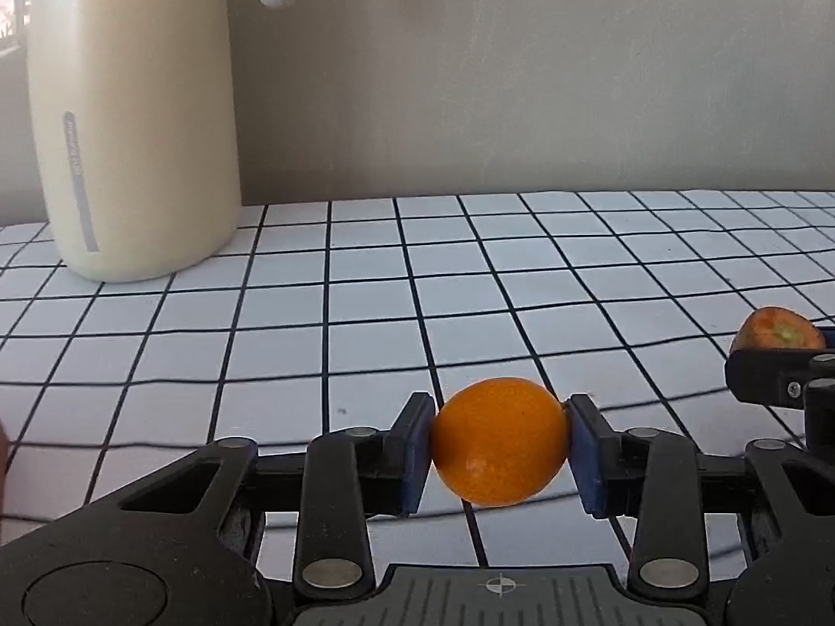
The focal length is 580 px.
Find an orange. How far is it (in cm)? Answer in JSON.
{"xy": [500, 442], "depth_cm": 12.6}
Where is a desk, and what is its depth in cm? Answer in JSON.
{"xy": [364, 277], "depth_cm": 31.2}
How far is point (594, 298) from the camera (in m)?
0.31
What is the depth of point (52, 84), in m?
0.22
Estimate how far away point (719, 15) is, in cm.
43.8
